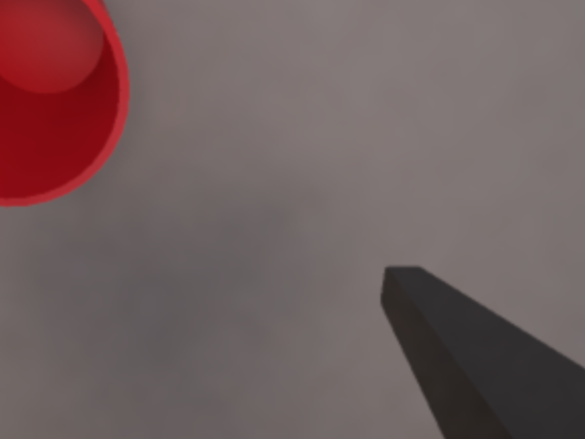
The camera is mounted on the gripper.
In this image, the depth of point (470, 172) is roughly 31.2 cm.
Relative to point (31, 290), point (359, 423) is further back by 7.7 cm.
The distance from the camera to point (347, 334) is 34.7 cm.
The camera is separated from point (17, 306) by 30.5 cm.
